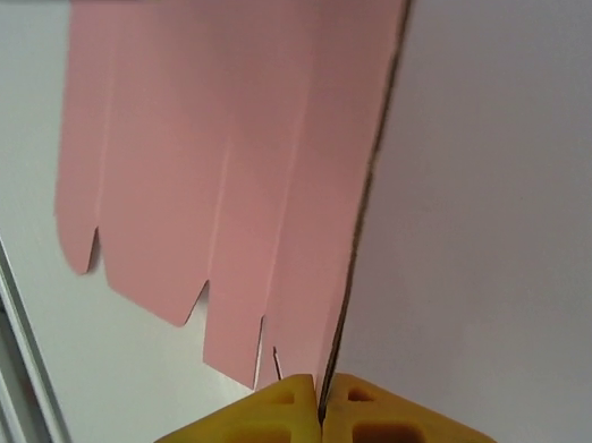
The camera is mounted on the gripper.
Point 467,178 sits 22.4 centimeters from the camera.
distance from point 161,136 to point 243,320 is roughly 10.9 centimeters
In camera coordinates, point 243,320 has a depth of 24.7 centimeters.
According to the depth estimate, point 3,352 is 32.1 centimeters from the camera.
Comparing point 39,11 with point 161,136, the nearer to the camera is point 161,136.
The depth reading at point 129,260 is 27.1 centimeters.
